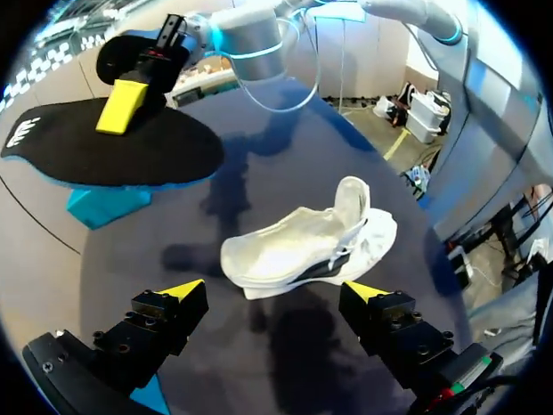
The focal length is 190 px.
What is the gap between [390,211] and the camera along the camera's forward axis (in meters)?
0.350

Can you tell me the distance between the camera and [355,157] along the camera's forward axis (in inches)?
17.72

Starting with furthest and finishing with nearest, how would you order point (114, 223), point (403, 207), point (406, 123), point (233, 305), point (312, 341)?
point (406, 123), point (114, 223), point (403, 207), point (233, 305), point (312, 341)

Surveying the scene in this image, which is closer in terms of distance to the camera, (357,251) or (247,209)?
(357,251)

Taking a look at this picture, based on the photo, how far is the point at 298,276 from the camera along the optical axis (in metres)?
0.238

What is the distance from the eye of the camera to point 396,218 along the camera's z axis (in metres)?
0.340

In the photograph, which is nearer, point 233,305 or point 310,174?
point 233,305

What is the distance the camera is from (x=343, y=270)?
0.259 meters

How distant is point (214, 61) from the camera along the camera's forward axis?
1.331 meters

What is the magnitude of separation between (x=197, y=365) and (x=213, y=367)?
0.031 m

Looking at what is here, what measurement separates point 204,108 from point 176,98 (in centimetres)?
104.2

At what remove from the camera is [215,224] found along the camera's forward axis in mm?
376

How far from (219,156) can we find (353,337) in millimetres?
313

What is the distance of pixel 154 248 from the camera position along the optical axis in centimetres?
35.4

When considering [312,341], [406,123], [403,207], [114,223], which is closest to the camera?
[312,341]

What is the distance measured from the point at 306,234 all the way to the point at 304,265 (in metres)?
0.086

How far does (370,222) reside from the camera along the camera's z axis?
25.7 cm

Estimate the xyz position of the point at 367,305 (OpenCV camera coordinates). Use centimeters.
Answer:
(4.6, 4.9, 7.8)

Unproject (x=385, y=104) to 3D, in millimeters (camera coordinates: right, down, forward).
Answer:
(1393, -1327, 1858)

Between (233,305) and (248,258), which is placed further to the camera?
(233,305)

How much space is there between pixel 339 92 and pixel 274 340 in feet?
8.428

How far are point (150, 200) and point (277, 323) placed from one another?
1.450ft

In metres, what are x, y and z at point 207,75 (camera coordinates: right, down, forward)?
(-0.657, -1.271, 1.387)
